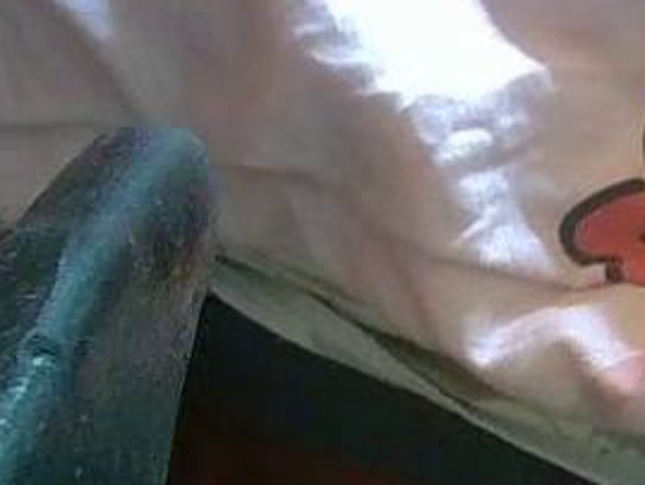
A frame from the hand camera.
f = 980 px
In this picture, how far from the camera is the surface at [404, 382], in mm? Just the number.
386
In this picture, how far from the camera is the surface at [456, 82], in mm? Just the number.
231
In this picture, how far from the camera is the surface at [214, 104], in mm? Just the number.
260
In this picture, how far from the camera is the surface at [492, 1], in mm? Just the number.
236
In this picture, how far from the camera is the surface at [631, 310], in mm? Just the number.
227
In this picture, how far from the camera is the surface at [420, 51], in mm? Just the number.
232
